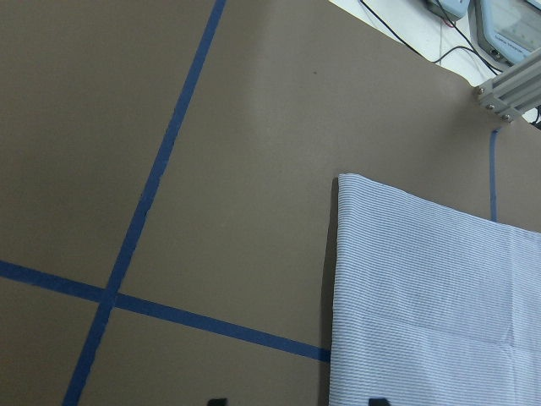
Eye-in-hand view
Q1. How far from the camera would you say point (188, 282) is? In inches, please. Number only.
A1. 12.0

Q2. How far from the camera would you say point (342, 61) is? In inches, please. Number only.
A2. 18.0

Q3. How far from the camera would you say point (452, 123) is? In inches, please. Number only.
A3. 20.1

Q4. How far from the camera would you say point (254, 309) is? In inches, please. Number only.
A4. 12.6

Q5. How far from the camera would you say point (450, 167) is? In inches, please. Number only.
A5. 19.0

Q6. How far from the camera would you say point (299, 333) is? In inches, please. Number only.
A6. 13.1

